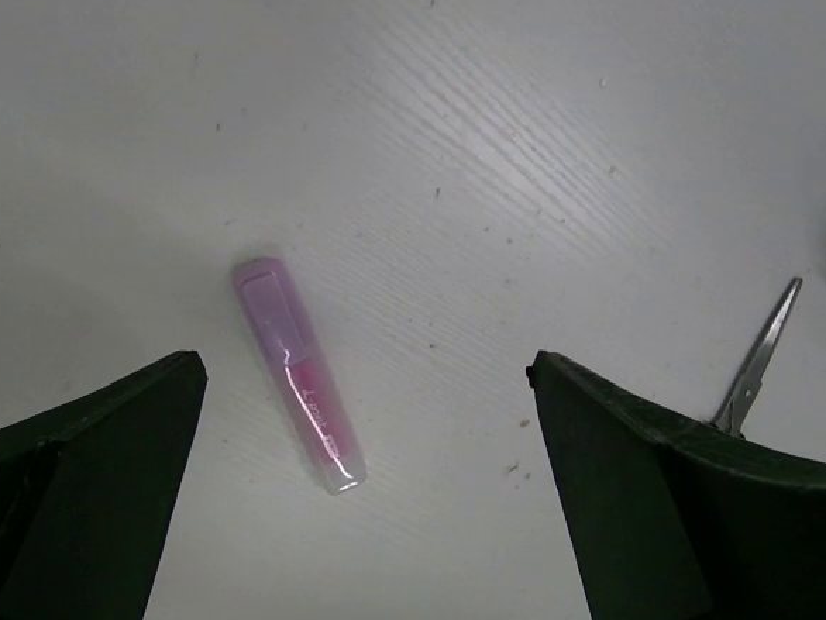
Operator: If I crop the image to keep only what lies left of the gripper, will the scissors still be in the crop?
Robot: No
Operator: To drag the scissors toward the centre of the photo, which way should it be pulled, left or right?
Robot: Left
